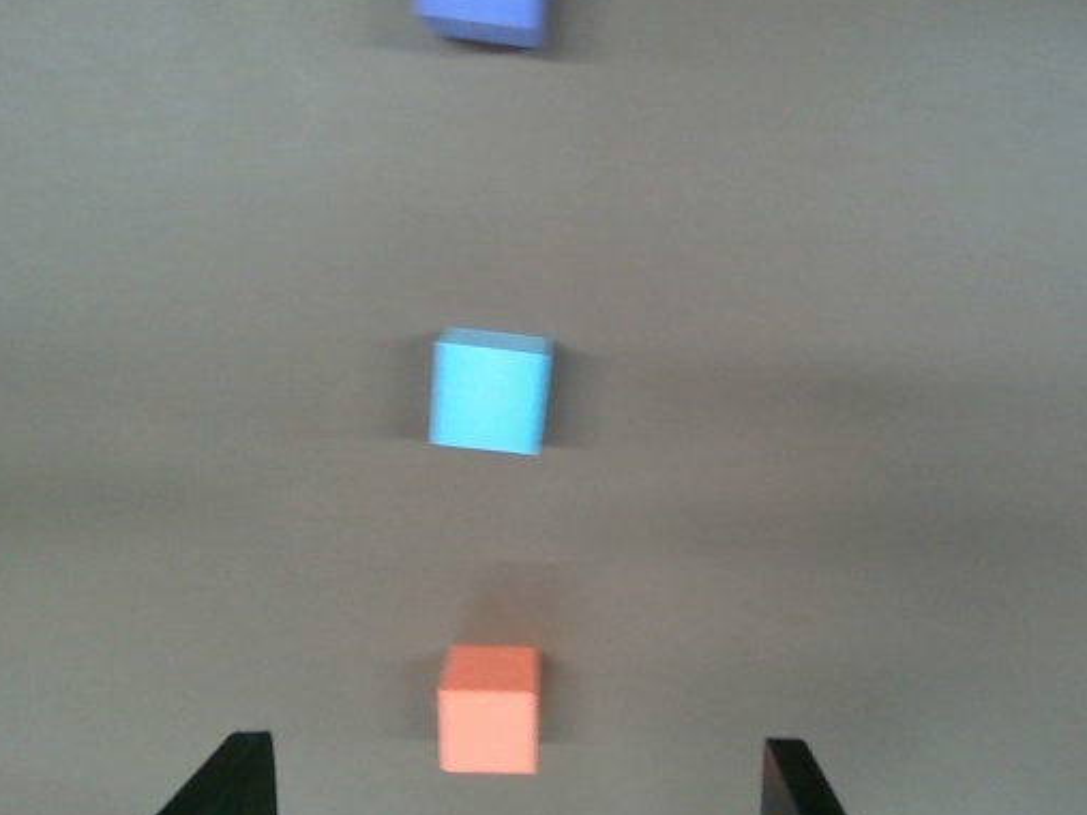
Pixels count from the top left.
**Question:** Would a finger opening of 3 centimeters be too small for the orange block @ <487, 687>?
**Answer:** yes

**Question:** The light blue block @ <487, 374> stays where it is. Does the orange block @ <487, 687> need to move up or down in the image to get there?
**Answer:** up

